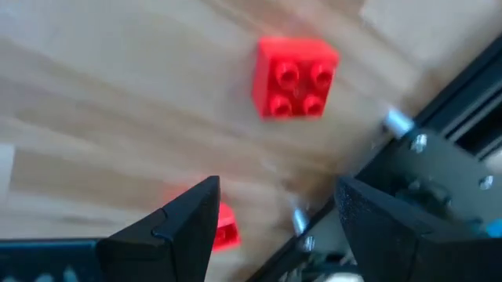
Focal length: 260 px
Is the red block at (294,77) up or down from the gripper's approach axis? up
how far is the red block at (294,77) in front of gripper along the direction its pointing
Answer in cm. 2 cm
